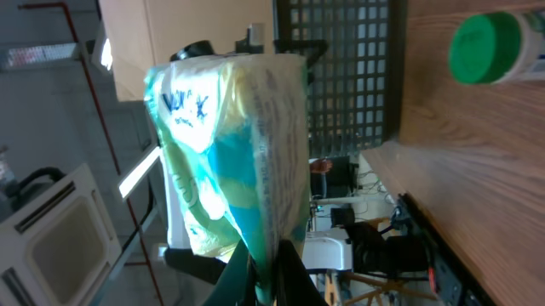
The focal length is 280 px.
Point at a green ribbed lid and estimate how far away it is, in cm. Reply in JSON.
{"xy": [487, 41], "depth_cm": 24.6}
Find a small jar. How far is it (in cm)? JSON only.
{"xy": [496, 55], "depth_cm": 24.1}
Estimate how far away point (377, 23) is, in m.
0.56
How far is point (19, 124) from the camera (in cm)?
277.3
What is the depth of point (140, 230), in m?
3.54
